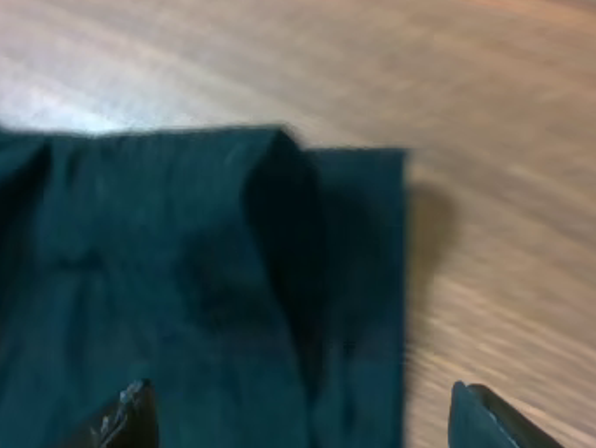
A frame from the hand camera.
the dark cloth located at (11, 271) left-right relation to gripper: left
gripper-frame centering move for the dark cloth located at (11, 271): 12.8 cm to the left / 5.2 cm down
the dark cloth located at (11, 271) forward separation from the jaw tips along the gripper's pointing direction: 12.8 cm
